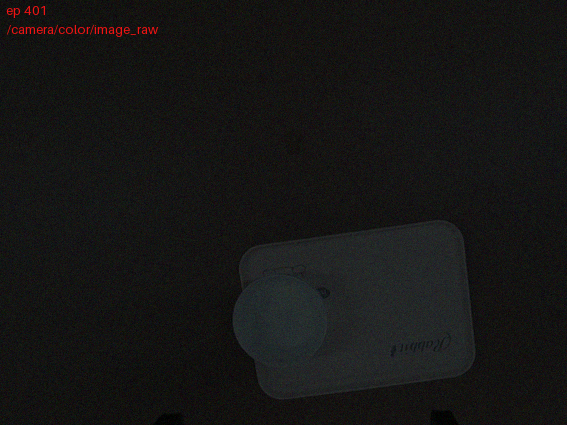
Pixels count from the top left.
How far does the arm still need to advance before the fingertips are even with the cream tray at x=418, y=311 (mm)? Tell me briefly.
410 millimeters.
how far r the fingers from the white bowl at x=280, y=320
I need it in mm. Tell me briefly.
Around 405 millimeters, I'd say.
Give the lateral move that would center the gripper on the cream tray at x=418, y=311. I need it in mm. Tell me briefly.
About 124 millimeters to the right.
